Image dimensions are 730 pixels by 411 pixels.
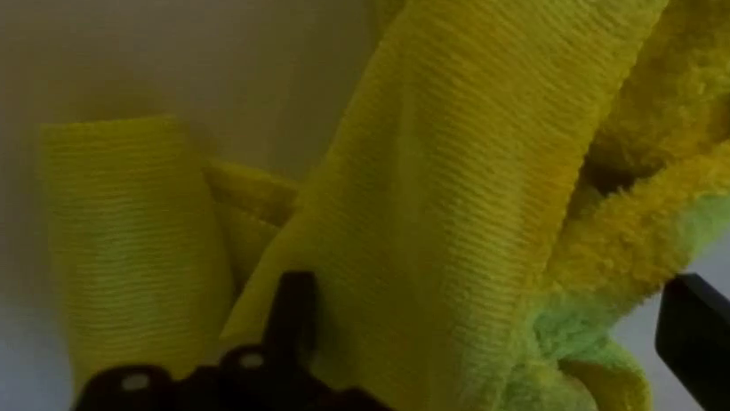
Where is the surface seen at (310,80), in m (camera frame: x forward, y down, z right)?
(0.161, -0.031, -0.013)

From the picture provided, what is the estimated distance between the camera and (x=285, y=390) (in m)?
0.106

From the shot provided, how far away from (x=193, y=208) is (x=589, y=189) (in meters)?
0.097

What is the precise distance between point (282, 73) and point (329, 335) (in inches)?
2.54

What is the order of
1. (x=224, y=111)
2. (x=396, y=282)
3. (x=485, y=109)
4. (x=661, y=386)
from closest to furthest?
(x=485, y=109)
(x=396, y=282)
(x=224, y=111)
(x=661, y=386)

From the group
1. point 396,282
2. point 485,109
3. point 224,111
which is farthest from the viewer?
point 224,111

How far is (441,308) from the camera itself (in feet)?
0.436

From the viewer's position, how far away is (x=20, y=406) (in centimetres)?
20.9

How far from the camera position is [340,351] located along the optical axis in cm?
15.3

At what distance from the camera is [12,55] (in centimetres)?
15.7

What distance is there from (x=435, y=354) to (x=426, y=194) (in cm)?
3.6

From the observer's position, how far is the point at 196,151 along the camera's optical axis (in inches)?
6.53

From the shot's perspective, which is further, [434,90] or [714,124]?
[714,124]

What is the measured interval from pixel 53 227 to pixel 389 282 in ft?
0.267

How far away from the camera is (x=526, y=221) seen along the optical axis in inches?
5.00

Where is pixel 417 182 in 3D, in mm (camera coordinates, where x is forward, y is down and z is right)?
(127, -4, 10)

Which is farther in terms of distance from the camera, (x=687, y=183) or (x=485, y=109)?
(x=687, y=183)

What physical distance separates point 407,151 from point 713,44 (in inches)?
2.83

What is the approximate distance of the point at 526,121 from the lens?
0.121 m

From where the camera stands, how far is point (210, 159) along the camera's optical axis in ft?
0.554

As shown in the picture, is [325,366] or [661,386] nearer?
[325,366]

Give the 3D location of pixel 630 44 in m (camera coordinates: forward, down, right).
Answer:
(0.122, -0.030, 0.050)

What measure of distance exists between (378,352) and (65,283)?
0.078 m
